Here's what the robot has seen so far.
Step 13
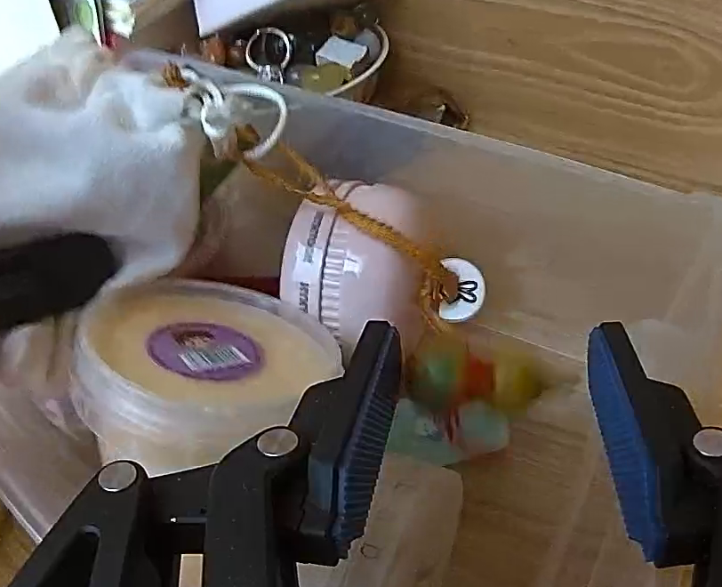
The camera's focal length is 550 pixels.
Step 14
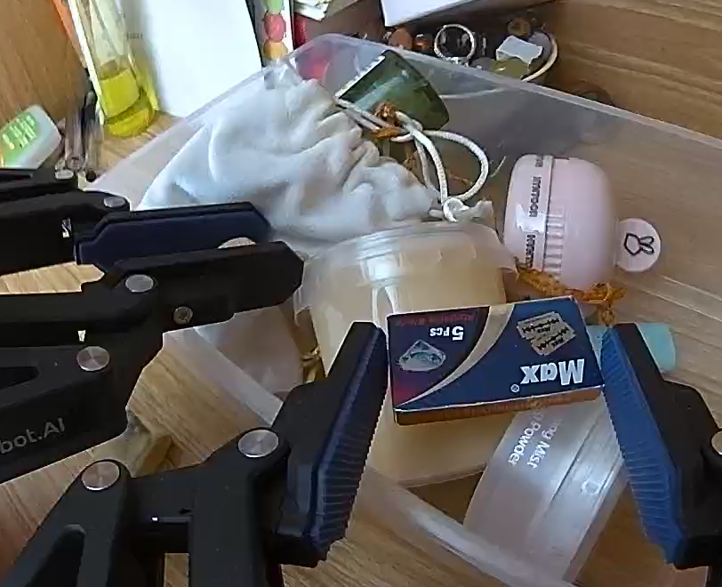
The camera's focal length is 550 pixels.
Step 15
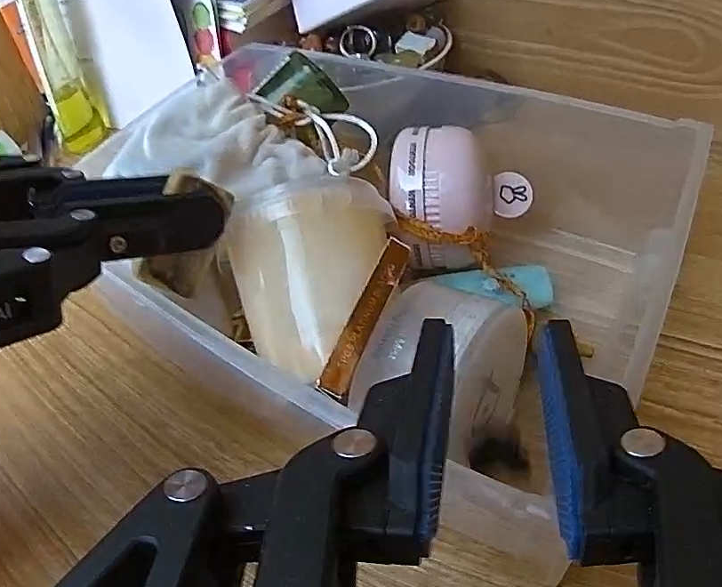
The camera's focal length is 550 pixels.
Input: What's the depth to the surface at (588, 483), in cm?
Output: I'd say 7.1 cm.
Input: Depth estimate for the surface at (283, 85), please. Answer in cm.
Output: 23.5 cm.
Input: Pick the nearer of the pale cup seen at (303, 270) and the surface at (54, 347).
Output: The pale cup seen at (303, 270) is nearer.
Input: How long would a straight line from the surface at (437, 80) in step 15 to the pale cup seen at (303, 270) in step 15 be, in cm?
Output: That's roughly 11.4 cm.
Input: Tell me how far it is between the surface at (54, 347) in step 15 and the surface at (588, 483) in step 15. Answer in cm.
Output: I get 28.2 cm.
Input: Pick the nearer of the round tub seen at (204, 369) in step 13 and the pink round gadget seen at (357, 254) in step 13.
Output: The closer one is the round tub.
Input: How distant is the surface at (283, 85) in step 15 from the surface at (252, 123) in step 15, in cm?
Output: Estimated: 4.4 cm.
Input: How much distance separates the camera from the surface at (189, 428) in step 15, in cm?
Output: Approximately 22.5 cm.
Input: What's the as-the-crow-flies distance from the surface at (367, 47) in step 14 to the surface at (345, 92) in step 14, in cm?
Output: Straight line: 5.5 cm.
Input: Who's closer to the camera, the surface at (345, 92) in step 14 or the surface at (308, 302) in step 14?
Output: The surface at (308, 302) in step 14, it seems.
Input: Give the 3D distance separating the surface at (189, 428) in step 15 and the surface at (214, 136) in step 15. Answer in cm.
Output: It's about 12.0 cm.
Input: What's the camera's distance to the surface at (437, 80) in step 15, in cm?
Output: 23.0 cm from the camera.
